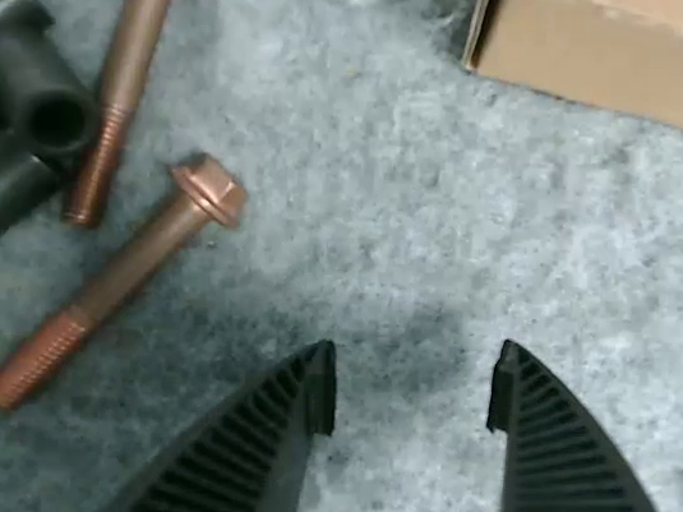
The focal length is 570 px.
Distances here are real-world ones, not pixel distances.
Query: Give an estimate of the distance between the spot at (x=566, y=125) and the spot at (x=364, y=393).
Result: That's roughly 8.1 cm.
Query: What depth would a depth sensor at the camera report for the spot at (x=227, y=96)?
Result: 14.3 cm, roughly.
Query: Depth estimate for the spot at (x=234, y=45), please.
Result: About 14.5 cm.
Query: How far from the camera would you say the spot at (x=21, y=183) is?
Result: Roughly 13.1 cm.
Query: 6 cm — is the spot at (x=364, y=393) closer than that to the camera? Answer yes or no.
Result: No.
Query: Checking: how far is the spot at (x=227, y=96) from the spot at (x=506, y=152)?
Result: It comes to 6.9 cm.
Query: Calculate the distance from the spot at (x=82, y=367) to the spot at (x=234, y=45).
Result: Looks like 8.4 cm.
